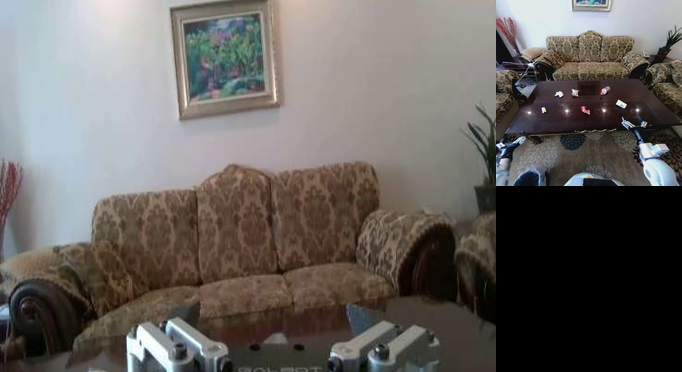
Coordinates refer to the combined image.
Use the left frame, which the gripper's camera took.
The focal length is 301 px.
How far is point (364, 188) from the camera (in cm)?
203.7
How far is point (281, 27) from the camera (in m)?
2.337
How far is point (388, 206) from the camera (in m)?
2.342
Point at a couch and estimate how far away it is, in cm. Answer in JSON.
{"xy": [224, 249], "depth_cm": 201.7}
